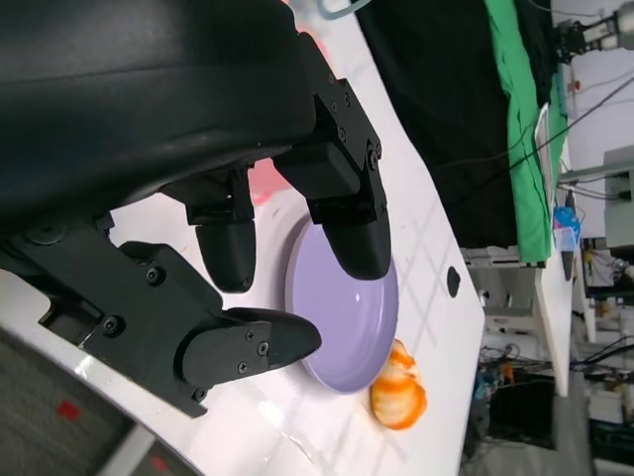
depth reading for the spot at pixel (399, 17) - 760 mm
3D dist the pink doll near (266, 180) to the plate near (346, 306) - 173 mm
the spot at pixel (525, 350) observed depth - 2365 mm
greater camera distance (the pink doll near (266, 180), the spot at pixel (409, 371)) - The spot at pixel (409, 371)
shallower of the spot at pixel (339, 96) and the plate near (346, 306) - The spot at pixel (339, 96)
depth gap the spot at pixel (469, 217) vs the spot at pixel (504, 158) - 137 mm
